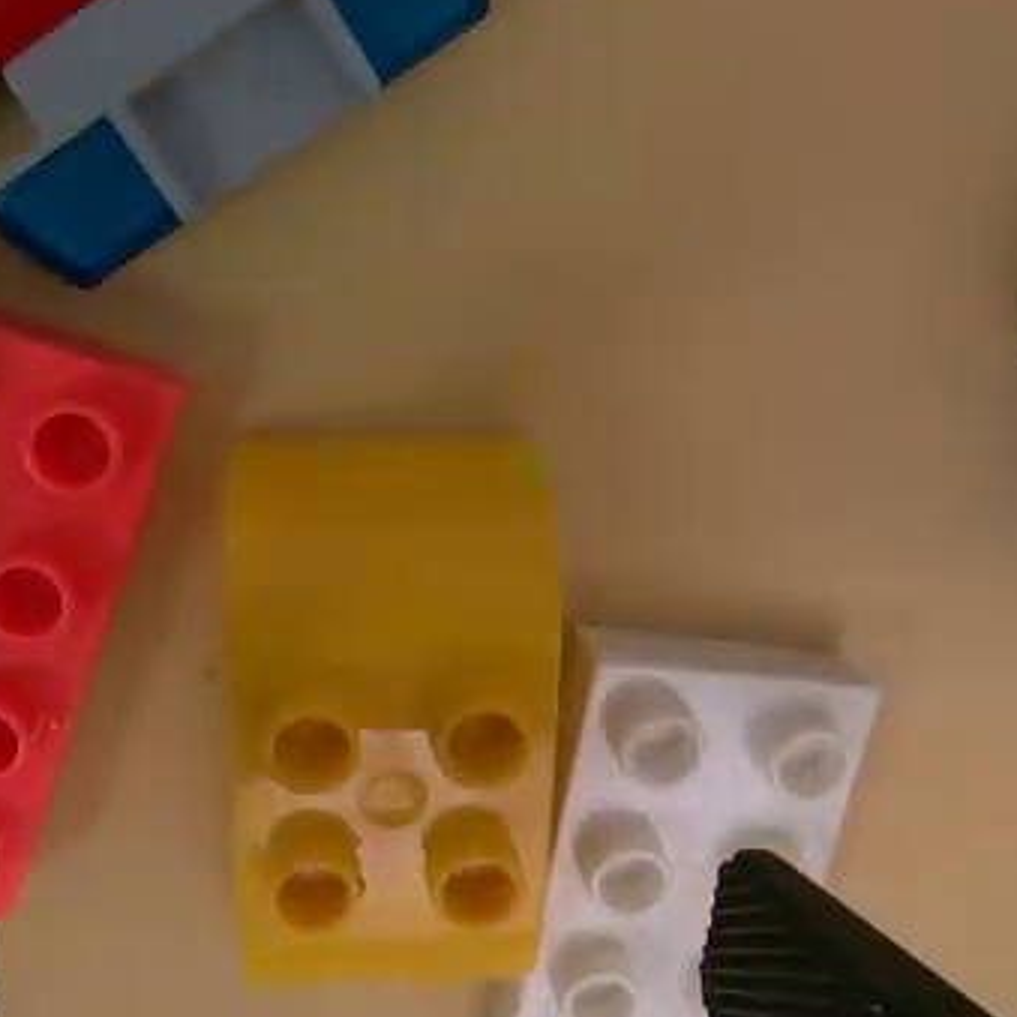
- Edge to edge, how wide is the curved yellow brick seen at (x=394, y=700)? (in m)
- roughly 0.032 m
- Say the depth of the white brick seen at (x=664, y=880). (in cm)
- Somewhere near 12.9 cm.
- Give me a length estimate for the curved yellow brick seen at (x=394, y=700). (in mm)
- Probably 59 mm.
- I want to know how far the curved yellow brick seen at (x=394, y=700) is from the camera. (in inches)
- I'd say 4.5 in.
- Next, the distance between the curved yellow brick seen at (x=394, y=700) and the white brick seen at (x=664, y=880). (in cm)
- Roughly 4.1 cm.
